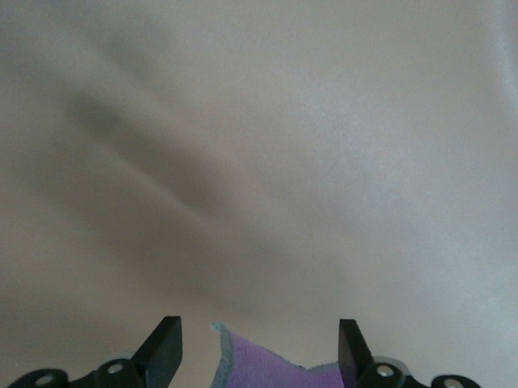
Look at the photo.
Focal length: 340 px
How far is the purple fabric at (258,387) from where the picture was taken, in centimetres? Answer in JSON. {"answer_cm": 13.5}
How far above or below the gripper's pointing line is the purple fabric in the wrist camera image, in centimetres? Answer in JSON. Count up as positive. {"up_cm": -0.4}
